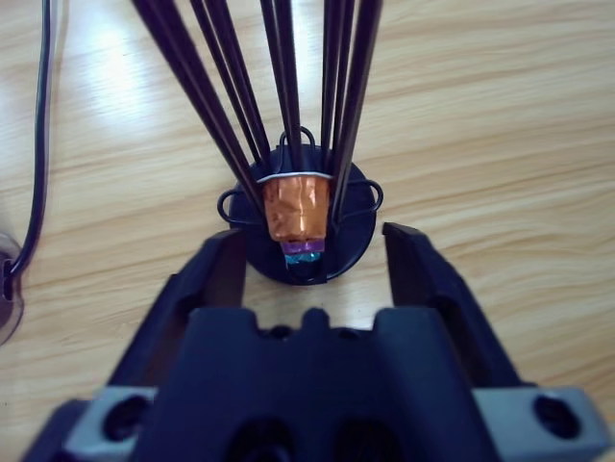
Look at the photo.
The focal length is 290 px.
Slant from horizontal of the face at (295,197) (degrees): 18 deg
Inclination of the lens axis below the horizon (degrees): 75 deg
